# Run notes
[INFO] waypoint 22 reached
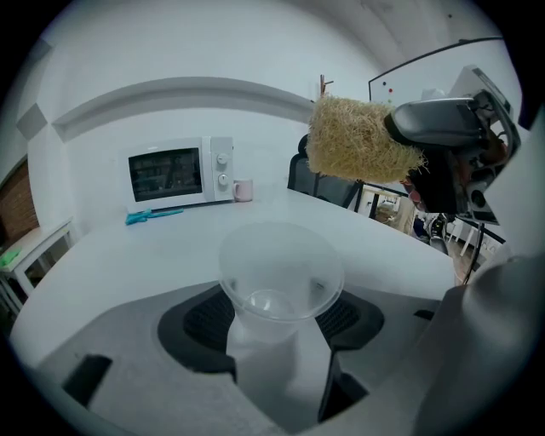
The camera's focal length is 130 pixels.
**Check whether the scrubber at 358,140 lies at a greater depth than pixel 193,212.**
no

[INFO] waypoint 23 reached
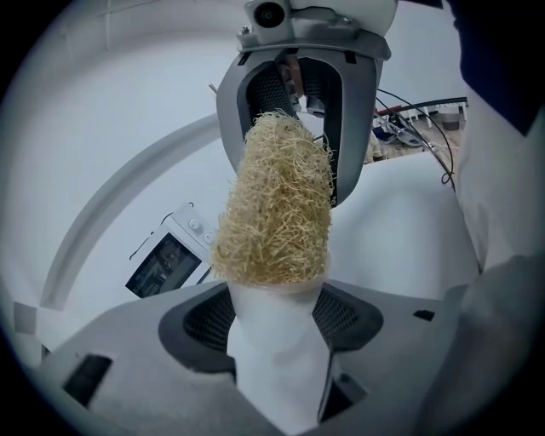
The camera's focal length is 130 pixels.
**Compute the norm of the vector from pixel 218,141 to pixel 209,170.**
Around 27.2cm, point to point.

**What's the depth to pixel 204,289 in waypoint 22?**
About 6.7cm from the camera.

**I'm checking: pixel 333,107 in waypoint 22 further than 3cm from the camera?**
yes

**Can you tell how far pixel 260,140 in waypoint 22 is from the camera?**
Close to 87.1cm.

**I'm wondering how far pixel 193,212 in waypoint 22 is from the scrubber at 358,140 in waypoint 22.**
About 47.1cm apart.

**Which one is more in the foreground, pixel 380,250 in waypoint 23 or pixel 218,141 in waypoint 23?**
pixel 380,250 in waypoint 23

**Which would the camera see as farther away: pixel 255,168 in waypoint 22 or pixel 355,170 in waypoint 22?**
Pixel 255,168 in waypoint 22, by depth.

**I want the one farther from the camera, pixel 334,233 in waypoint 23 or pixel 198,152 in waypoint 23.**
Pixel 198,152 in waypoint 23.

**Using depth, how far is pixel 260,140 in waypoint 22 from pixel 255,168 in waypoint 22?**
~20.9cm

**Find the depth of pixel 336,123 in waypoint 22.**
6.7cm from the camera.

